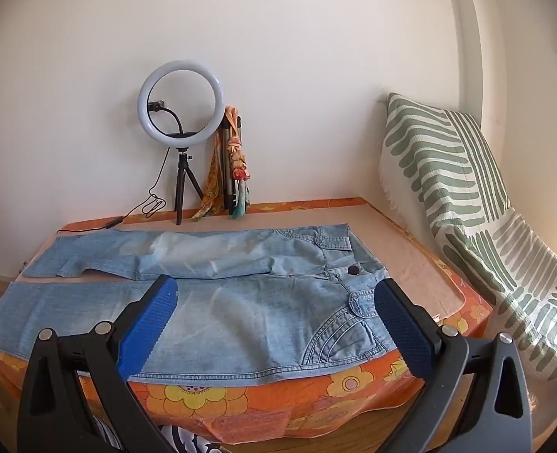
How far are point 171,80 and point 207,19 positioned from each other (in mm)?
213

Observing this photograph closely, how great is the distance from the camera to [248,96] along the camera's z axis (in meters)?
0.628

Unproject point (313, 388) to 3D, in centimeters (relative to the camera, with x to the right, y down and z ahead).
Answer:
(5.0, 22.5, 27.2)

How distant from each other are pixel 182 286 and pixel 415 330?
444 mm

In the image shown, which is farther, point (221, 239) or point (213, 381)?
point (221, 239)

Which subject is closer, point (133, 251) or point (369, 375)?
point (369, 375)

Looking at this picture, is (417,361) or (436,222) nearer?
(417,361)

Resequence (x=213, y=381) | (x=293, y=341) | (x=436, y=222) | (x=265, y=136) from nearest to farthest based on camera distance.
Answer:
1. (x=213, y=381)
2. (x=293, y=341)
3. (x=436, y=222)
4. (x=265, y=136)

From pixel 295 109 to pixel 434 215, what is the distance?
1.761 feet

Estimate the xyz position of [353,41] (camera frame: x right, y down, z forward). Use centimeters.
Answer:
(25.6, -61.2, 58.6)

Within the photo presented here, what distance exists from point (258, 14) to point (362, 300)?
2.555 ft

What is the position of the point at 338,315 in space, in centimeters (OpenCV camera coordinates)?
(9.8, 14.5, 36.2)

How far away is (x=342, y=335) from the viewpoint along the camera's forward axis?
33.7 cm

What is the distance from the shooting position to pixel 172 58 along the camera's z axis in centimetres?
50.0

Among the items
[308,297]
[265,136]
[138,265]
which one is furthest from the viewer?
[265,136]

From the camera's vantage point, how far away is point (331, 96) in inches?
26.91

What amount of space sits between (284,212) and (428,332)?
695 mm

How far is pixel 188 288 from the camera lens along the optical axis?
433 millimetres

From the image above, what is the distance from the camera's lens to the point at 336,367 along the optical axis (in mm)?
295

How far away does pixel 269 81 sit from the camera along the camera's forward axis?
618mm

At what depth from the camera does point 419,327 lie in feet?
0.231

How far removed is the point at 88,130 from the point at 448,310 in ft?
3.538

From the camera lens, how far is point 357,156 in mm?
818
